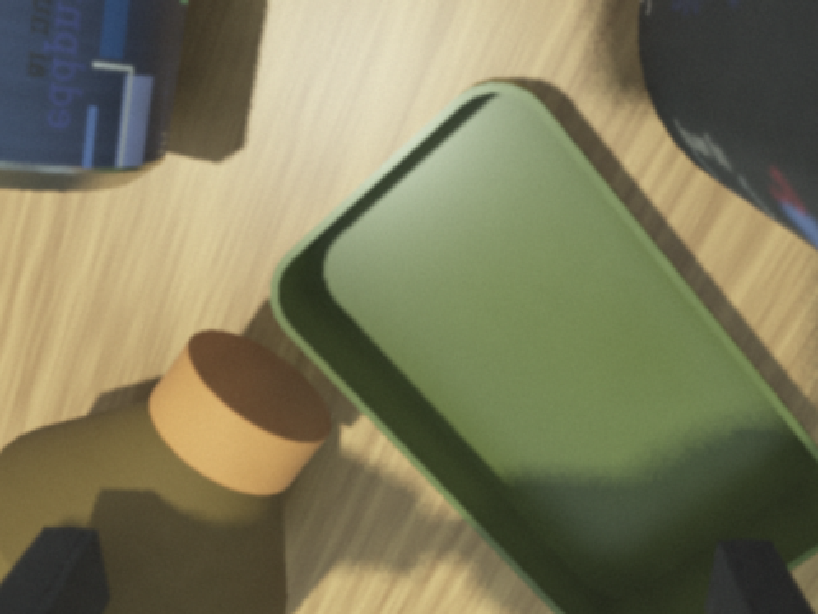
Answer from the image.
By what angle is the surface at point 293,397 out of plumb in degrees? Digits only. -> 0
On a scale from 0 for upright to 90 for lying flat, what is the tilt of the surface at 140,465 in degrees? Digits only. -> 45
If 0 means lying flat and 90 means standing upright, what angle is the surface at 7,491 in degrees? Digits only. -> 63
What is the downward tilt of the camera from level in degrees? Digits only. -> 73
